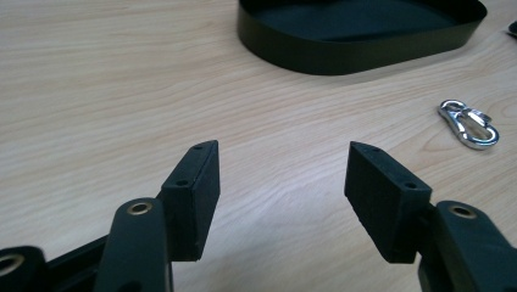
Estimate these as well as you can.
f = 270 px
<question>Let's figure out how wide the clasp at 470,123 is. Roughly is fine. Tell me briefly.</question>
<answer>Looks like 24 millimetres.</answer>
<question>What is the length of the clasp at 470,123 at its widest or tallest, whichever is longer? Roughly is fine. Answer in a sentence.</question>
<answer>That's around 47 millimetres.</answer>
